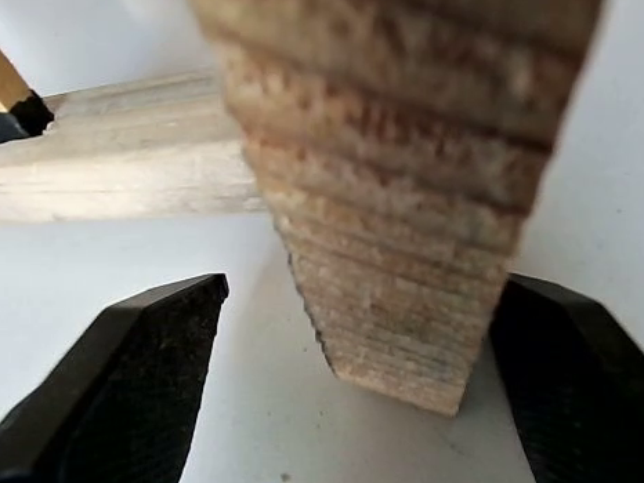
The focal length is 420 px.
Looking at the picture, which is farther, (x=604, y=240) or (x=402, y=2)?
(x=604, y=240)

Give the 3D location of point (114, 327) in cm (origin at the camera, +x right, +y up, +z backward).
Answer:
(-3.2, -1.3, -6.6)

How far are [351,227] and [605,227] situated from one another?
87 millimetres

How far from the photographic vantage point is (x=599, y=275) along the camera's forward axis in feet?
0.325

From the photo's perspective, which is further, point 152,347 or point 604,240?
point 604,240

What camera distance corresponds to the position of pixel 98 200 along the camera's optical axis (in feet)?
0.421

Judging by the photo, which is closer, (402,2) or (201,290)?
(402,2)

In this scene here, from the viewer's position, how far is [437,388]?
0.077 meters

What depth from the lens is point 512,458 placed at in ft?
0.266

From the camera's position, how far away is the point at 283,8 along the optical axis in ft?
0.131

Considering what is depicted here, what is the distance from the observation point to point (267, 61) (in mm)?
44

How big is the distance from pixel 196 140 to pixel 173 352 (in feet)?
0.190

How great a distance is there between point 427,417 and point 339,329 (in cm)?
3.5

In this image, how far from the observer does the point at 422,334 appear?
6.6 cm

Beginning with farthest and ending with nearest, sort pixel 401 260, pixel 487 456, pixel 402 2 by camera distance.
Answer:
1. pixel 487 456
2. pixel 401 260
3. pixel 402 2

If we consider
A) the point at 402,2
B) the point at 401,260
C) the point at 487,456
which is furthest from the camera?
the point at 487,456

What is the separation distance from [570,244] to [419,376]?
0.197ft

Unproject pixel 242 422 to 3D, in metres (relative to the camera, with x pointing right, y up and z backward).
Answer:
(-0.018, -0.042, -0.097)

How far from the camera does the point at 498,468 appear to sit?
0.081 metres

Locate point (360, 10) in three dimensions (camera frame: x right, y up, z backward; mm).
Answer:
(3, 21, -38)

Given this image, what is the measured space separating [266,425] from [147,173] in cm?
7.3

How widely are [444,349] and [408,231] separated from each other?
1.00 inches

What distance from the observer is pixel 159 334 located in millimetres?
71
